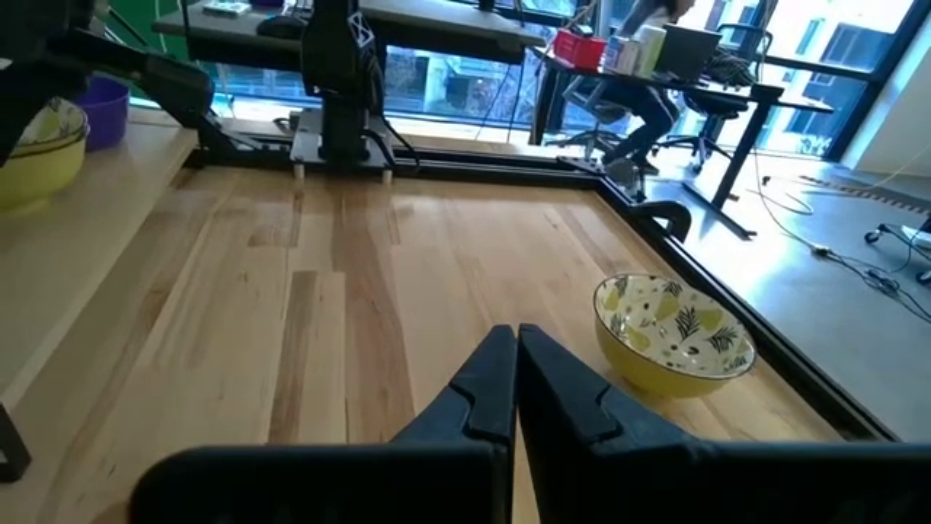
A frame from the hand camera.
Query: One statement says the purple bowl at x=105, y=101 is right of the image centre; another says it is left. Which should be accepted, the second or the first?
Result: the second
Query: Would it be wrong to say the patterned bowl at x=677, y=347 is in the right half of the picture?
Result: no
